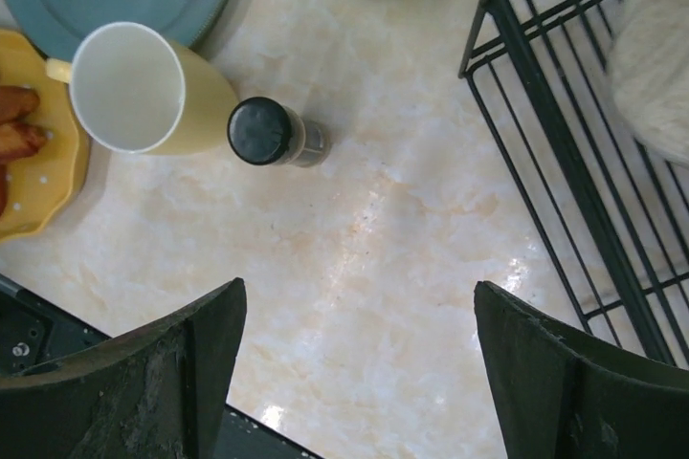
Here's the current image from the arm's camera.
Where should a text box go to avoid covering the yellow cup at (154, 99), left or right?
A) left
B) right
B
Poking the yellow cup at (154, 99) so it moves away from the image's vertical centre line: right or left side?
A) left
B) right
B
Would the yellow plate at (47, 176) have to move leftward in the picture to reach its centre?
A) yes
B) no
B
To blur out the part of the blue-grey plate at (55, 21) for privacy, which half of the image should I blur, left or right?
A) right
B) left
B
